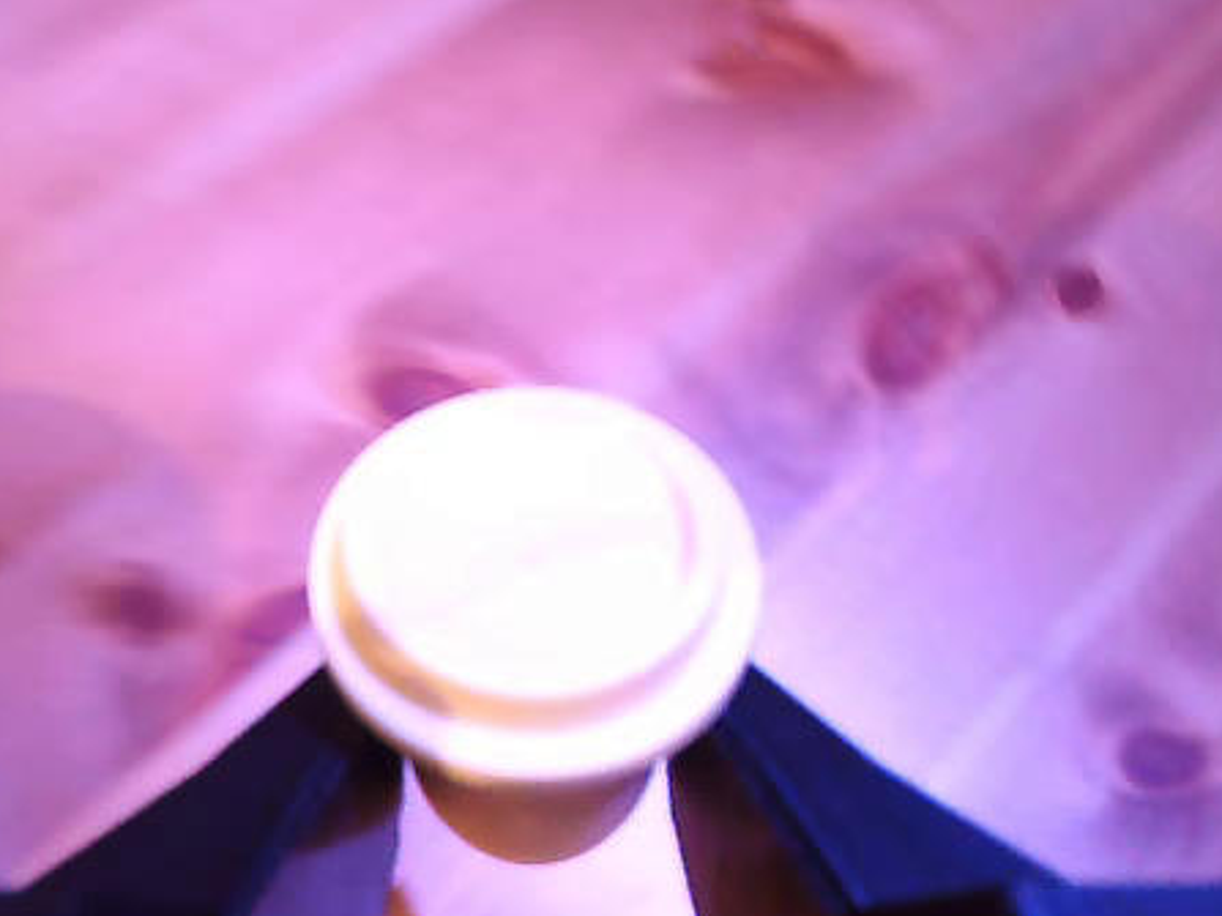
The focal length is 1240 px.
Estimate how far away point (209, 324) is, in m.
0.25
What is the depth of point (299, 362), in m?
0.25
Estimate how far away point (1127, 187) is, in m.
0.29
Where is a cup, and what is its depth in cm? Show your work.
Pixel: (534, 572)
Edges: (375, 730), (709, 460)
Size in the image = √((709 − 375)² + (730 − 460)²) = 429 px
True size ≈ 3.2 cm
Distance = focal length × true size / size in the image = 1240 × 3.2 / 429 = 9.2 cm
